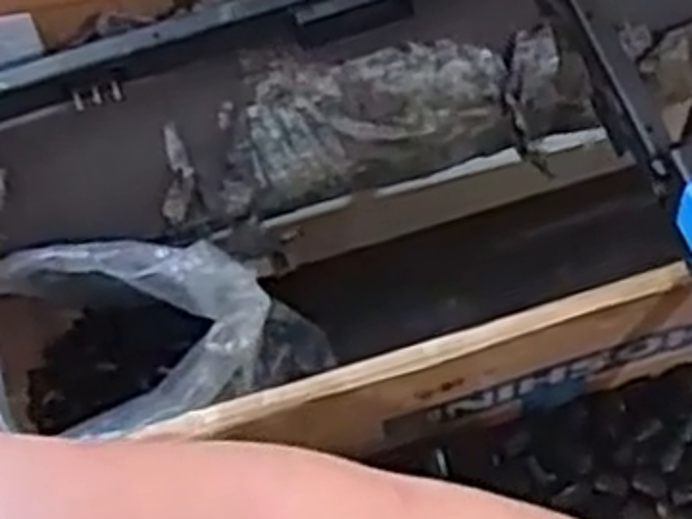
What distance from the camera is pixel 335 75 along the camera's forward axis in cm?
73.7

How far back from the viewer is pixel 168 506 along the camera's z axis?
13.43 inches

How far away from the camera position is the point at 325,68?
2.426 ft

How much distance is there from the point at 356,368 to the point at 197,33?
0.215 metres

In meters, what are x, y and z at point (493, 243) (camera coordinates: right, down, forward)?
(0.111, -0.012, 0.933)

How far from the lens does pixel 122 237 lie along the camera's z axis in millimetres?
763

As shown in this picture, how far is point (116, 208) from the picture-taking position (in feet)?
2.507

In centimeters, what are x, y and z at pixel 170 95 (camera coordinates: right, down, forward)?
(-10.4, -9.7, 74.5)

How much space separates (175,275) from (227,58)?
0.131 m

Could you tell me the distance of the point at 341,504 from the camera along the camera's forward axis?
358 millimetres

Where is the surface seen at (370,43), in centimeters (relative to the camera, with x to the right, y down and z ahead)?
(1.5, -13.1, 75.2)

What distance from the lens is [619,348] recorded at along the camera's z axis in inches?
30.06

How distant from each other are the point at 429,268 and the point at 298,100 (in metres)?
0.239

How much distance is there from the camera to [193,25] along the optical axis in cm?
71.9

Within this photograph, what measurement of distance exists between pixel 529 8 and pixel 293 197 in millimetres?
186

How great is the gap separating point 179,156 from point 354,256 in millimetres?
247

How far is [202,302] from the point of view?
73.6cm
